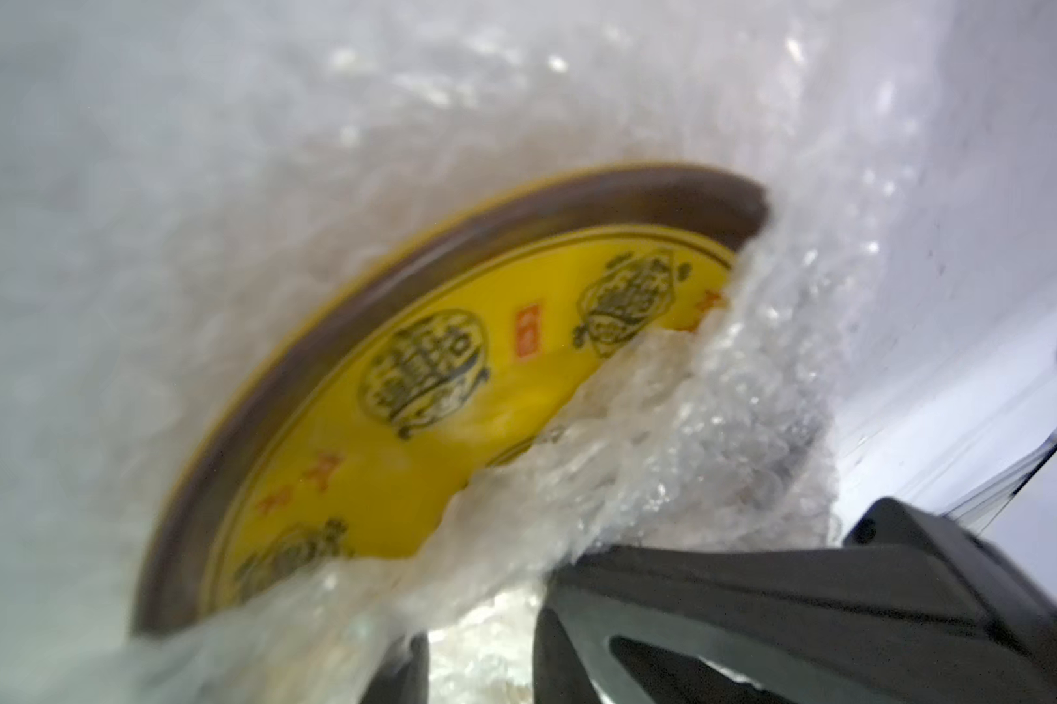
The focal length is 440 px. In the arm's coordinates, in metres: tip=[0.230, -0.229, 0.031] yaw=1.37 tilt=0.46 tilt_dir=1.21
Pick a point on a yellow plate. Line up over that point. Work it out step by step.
Yellow plate: at (427, 376)
Going straight down, the gripper lands at: (481, 616)
Offset right in the image ≈ -0.007 m
Offset up in the image ≈ 0.058 m
Image right, in the arm's axes = (cos(yaw), sin(yaw)) = (cos(1.37), sin(1.37)) = (0.199, 0.980)
Image up, in the arm's axes = (-sin(yaw), cos(yaw)) = (-0.980, 0.199)
Move = offset right · image right + offset up · image up = -0.007 · (0.199, 0.980) + 0.058 · (-0.980, 0.199) = (-0.058, 0.005) m
Goal = tip + move = (0.230, -0.229) + (-0.058, 0.005) = (0.172, -0.224) m
Distance to move = √((-0.058)² + 0.005²) = 0.058 m
Lined up to begin with (within 0.02 m)? 0.058 ≥ 0.02, so no
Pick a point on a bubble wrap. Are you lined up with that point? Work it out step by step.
Bubble wrap: at (315, 137)
Going straight down, the gripper lands at: (481, 616)
Offset right in the image ≈ -0.017 m
Offset up in the image ≈ 0.089 m
Image right, in the arm's axes = (cos(yaw), sin(yaw)) = (cos(1.37), sin(1.37)) = (0.199, 0.980)
Image up, in the arm's axes = (-sin(yaw), cos(yaw)) = (-0.980, 0.199)
Move = offset right · image right + offset up · image up = -0.017 · (0.199, 0.980) + 0.089 · (-0.980, 0.199) = (-0.091, 0.001) m
Goal = tip + move = (0.230, -0.229) + (-0.091, 0.001) = (0.139, -0.228) m
Distance to move = √((-0.091)² + 0.001²) = 0.091 m
Lined up (within 0.02 m)? 0.091 ≥ 0.02, so no
